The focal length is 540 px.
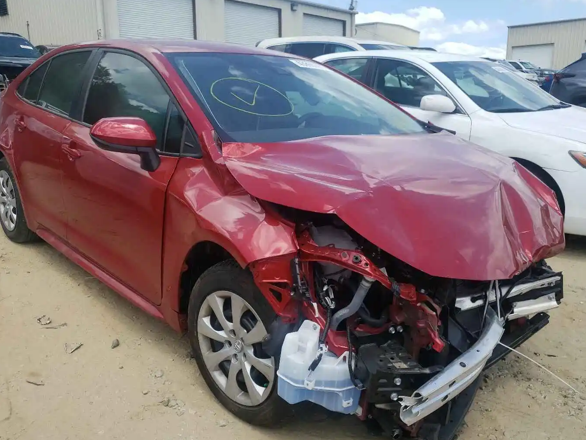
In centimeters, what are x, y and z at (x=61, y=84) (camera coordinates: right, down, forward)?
(-156, -92, 369)

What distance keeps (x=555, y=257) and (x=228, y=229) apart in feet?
11.7

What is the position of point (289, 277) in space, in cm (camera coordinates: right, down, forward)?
(-1, 22, 211)

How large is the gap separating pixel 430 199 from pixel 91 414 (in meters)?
1.84

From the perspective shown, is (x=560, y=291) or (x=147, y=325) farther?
(x=147, y=325)

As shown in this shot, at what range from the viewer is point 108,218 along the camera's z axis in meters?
3.02

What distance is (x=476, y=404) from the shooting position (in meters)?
2.68

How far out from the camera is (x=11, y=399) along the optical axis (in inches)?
103

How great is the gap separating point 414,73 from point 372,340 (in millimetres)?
4150

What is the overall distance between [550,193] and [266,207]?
1.61 meters

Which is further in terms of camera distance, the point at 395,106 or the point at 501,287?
the point at 395,106

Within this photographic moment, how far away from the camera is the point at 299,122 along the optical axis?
9.42ft

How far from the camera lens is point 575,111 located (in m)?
5.49

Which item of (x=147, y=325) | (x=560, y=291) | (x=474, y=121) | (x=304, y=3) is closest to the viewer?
(x=560, y=291)

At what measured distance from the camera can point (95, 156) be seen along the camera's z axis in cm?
308

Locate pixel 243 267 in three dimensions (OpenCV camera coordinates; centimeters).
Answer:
(-20, 19, 215)

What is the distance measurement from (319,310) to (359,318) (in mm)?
166

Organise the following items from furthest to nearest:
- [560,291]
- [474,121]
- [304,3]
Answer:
[304,3] → [474,121] → [560,291]

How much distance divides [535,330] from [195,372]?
1773mm

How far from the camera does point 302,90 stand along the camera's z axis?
3.15m

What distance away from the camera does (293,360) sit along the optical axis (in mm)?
2000

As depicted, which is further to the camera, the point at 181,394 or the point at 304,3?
the point at 304,3

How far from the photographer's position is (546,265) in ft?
9.07
